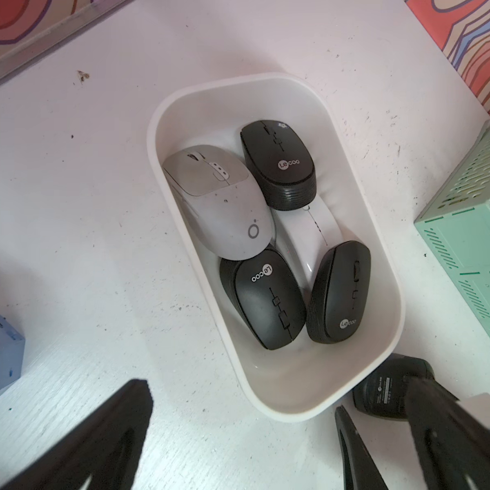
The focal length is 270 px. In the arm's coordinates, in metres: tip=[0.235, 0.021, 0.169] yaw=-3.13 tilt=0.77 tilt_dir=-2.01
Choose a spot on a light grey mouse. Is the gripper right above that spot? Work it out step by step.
Light grey mouse: at (214, 186)
Where the gripper would land: (206, 339)
Error right in the image: about -0.007 m (as if seen from straight overhead; perspective puts the point's pixel right of the landing spot)
Error up in the image: about 0.113 m
Image right, in the arm's axes = (cos(yaw), sin(yaw)) = (cos(-3.13), sin(-3.13)) = (-1.000, -0.012)
Image up, in the arm's axes = (-sin(yaw), cos(yaw)) = (0.012, -1.000)
Move = error right * image right + error up * image up = -0.007 * (-1.000, -0.012) + 0.113 * (0.012, -1.000) = (0.008, -0.113) m
Target = tip + move = (0.235, 0.021) + (0.008, -0.113) = (0.243, -0.092) m
Distance to move = sqrt(0.008^2 + (-0.113)^2) = 0.113 m
Lined up (within 0.02 m)? 0.113 >= 0.02, so no
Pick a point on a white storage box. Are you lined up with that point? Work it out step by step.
White storage box: at (312, 371)
Where the gripper would land: (206, 339)
Error right in the image: about 0.095 m
Error up in the image: about -0.029 m
Image right, in the arm's axes = (cos(yaw), sin(yaw)) = (cos(-3.13), sin(-3.13)) = (-1.000, -0.012)
Image up, in the arm's axes = (-sin(yaw), cos(yaw)) = (0.012, -1.000)
Move = error right * image right + error up * image up = 0.095 * (-1.000, -0.012) + (-0.029) * (0.012, -1.000) = (-0.095, 0.028) m
Target = tip + move = (0.235, 0.021) + (-0.095, 0.028) = (0.140, 0.049) m
Distance to move = sqrt((-0.095)^2 + 0.028^2) = 0.099 m
Lined up (within 0.02 m)? 0.099 >= 0.02, so no
